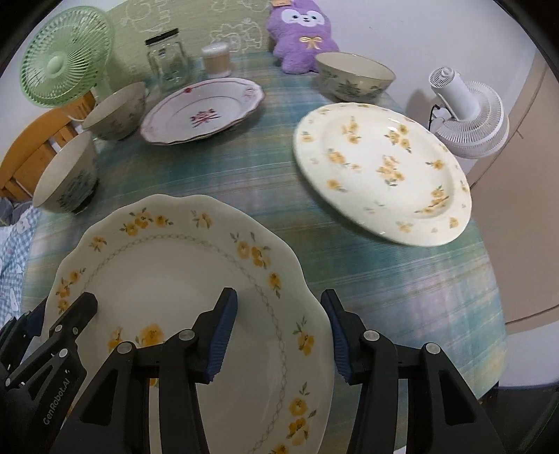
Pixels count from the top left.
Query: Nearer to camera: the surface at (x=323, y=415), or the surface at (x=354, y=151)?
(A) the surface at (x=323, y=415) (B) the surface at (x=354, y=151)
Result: (A)
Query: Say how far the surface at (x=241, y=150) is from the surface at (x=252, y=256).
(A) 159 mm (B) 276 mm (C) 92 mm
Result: (A)
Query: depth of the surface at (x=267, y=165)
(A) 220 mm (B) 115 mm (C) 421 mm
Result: (A)
